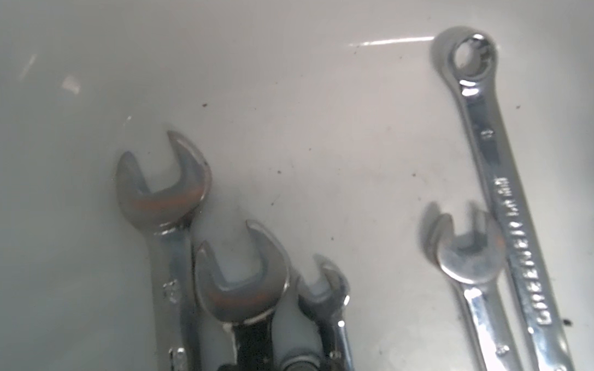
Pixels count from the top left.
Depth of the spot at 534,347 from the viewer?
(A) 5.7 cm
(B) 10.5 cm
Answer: B
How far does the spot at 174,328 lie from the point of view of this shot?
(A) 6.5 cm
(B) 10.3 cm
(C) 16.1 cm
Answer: B
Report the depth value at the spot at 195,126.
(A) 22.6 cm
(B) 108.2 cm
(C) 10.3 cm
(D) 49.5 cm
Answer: C
